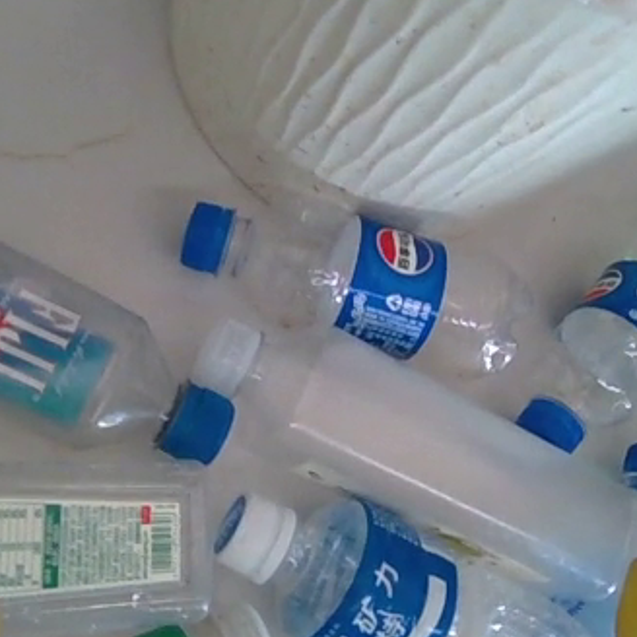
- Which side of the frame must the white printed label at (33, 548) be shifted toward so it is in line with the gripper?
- Right.
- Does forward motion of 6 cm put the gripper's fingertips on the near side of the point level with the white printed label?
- Yes.
